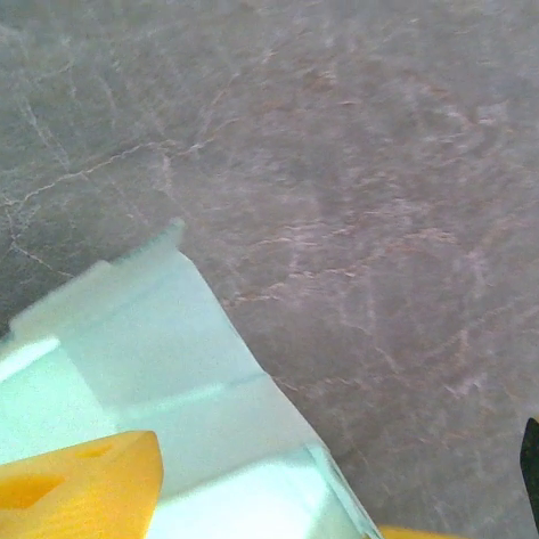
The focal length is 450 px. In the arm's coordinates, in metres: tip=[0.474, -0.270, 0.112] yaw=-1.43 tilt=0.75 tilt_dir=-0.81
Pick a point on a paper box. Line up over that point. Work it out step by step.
Paper box: at (146, 366)
Going straight down, the gripper lands at: (195, 360)
Gap right in the picture ~ -0.022 m
Gap up in the picture ~ 0.005 m
Picture right, in the arm's axes = (cos(yaw), sin(yaw)) = (cos(-1.43), sin(-1.43)) = (0.140, -0.990)
Picture up, in the arm's axes = (-sin(yaw), cos(yaw)) = (0.990, 0.140)
Move = gap right * picture right + gap up * picture up = -0.022 * (0.140, -0.990) + 0.005 * (0.990, 0.140) = (0.002, 0.022) m
Target = tip + move = (0.474, -0.270) + (0.002, 0.022) = (0.476, -0.248) m
Distance to move = sqrt(0.002**2 + 0.022**2) = 0.022 m
Lined up before moving (within 0.02 m)? 0.022 >= 0.02, so no
